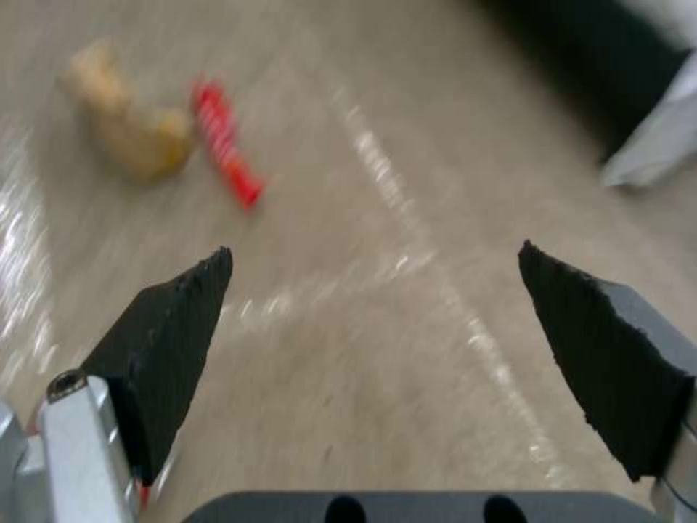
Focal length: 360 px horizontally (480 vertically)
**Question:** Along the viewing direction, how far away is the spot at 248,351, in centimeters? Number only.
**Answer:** 51.2

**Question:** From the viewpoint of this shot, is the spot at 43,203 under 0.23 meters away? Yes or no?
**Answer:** no

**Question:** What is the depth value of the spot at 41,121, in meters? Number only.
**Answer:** 0.574

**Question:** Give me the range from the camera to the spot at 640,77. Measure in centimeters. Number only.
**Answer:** 119.9

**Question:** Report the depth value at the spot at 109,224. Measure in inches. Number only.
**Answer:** 20.9

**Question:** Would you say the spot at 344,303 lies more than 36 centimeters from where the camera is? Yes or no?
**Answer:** yes

